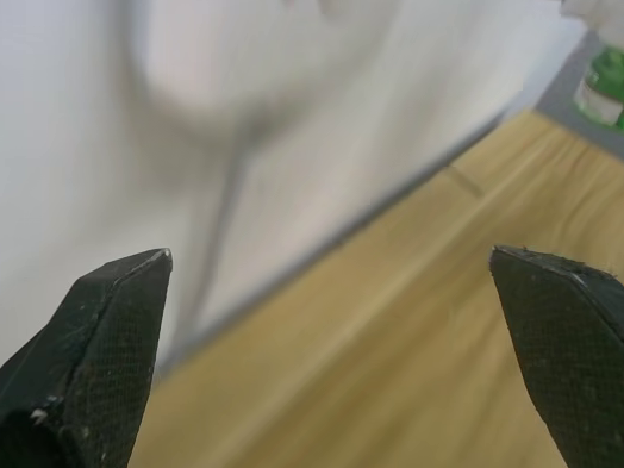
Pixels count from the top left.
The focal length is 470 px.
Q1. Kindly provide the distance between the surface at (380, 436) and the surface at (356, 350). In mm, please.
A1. 51mm.

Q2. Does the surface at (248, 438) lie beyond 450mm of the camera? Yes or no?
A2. No.

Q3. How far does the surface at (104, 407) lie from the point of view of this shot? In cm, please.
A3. 6.7cm.

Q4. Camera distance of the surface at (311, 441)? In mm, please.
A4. 251mm.

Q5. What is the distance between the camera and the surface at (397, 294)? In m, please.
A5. 0.329m.

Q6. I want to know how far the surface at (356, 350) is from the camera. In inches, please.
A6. 11.5in.

